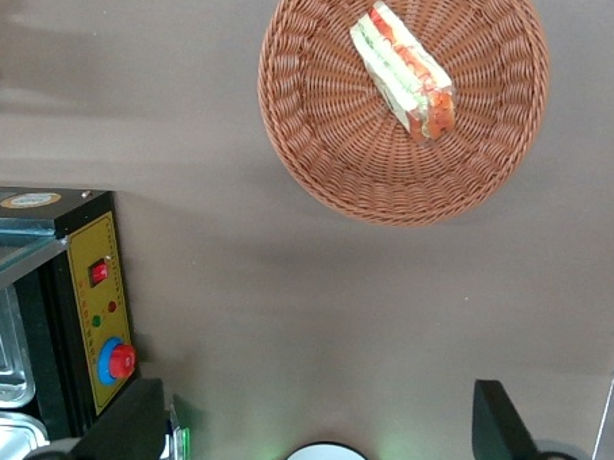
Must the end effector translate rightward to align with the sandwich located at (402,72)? yes
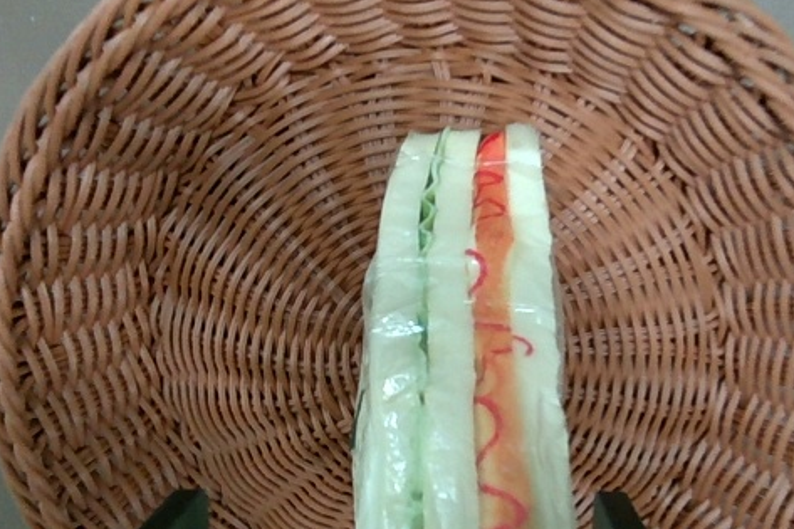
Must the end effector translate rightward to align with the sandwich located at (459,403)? yes
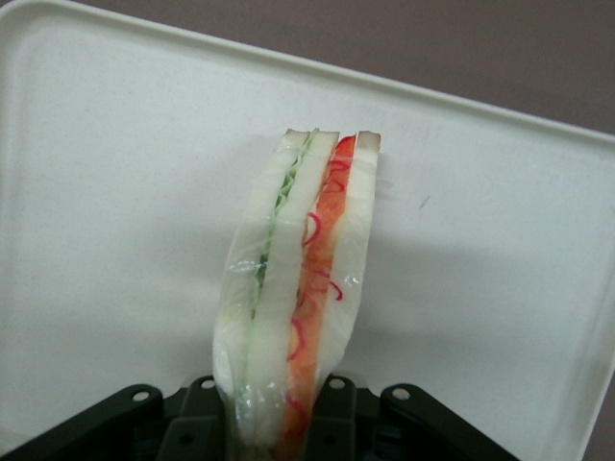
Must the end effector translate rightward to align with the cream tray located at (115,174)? no
